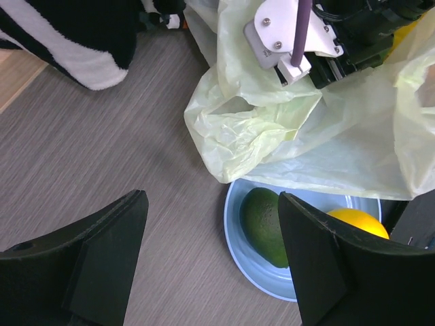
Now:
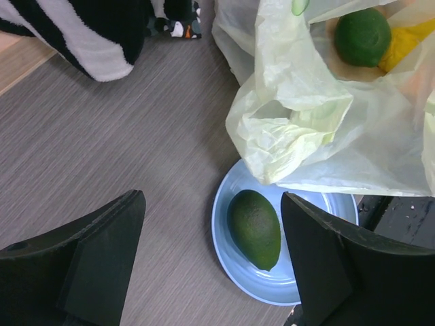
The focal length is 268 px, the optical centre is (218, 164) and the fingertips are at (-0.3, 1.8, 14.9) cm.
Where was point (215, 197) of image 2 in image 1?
[226, 197]
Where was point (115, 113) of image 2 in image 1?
[118, 116]
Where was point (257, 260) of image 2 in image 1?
[274, 260]
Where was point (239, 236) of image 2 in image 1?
[253, 237]
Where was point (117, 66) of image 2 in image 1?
[110, 73]
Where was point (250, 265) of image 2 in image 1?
[268, 264]
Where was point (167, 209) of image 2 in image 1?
[179, 211]
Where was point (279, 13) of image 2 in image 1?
out of view
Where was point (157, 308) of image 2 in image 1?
[177, 307]
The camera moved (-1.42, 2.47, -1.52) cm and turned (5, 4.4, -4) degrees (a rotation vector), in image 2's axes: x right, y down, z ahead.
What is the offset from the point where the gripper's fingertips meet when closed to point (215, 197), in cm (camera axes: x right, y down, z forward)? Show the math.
Same point in image 1: (226, 197)
Lens distortion: small
Without the rotation = (226, 197) rotated by (-5, -4.4, 4) degrees = (202, 221)
Shift in y = 221 - 197 = 24 px
Pixels from centre = 221 - 164 = 57 px
Depth = (focal length * move down - pixels from centre * move ahead) / shift = (268 * 2.47 - 57 * (-1.52)) / 24 = (661.96 - (-86.64)) / 24 = 748.6 / 24 = 31.2 cm
Right of the camera = (x - centre x) * depth / focal length = (215 - 218) * 31.2 / 268 = -0.3 cm
Down from the camera = (y - centre y) * depth / focal length = (197 - 164) * 31.2 / 268 = 3.8 cm
Offset = (right, down, depth) - fingertips = (-0.3, 3.8, 31.2) - (-0.3, 1.8, 14.9) = (0.0, 2.0, 16.3) cm
If I closed now, would that point be between the fingertips? no
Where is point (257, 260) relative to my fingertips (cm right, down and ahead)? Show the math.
Same point in image 1: (274, 260)
Lens distortion: small
Without the rotation = (274, 260) rotated by (-5, -4.4, 4) degrees = (247, 289)
Shift in y = 289 - 260 = 29 px
Pixels from centre = 289 - 164 = 125 px
Depth = (focal length * move down - pixels from centre * move ahead) / shift = (268 * 2.47 - 125 * (-1.52)) / 29 = (661.96 - (-190)) / 29 = 851.96 / 29 = 29.4 cm
Right of the camera = (x - centre x) * depth / focal length = (257 - 218) * 29.4 / 268 = 4.3 cm
Down from the camera = (y - centre y) * depth / focal length = (260 - 164) * 29.4 / 268 = 10.5 cm
Offset = (right, down, depth) - fingertips = (4.3, 10.5, 29.4) - (-0.3, 1.8, 14.9) = (4.6, 8.7, 14.5) cm
If I closed now, would that point be between the fingertips? no
